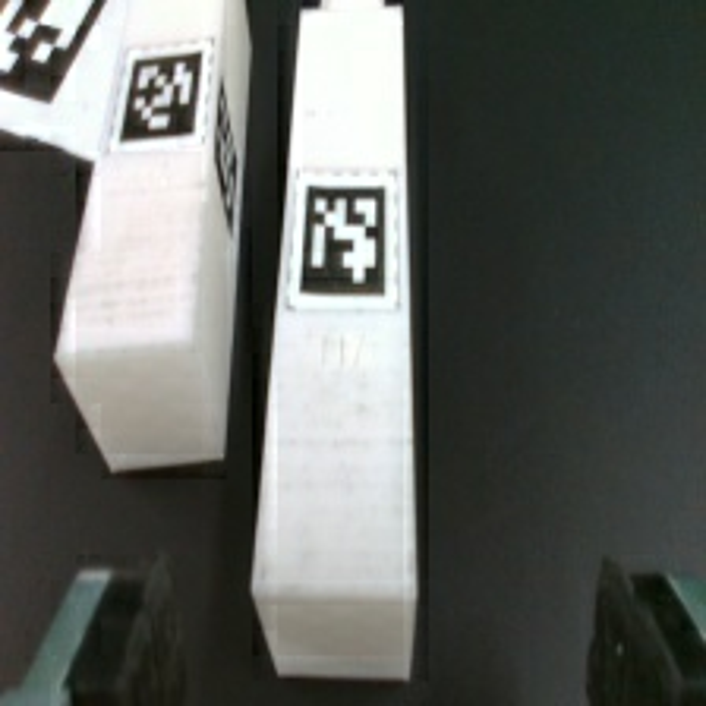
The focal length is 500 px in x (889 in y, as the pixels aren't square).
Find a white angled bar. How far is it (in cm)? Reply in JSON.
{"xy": [335, 575], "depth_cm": 9.1}
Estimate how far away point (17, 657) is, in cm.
11.9
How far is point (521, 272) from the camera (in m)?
0.154
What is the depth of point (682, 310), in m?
0.147
